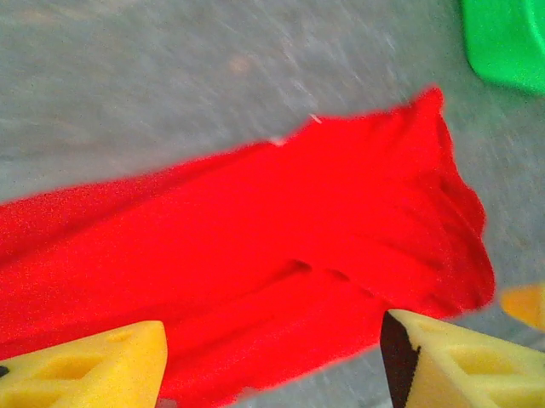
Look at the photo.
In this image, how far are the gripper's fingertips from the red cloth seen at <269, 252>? About 7.8 inches.
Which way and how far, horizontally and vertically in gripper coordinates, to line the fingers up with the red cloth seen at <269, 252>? 0.1 inches to the left, then 3.6 inches down.
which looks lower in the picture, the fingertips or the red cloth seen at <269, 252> The fingertips.
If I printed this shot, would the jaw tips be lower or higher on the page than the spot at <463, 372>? Higher.
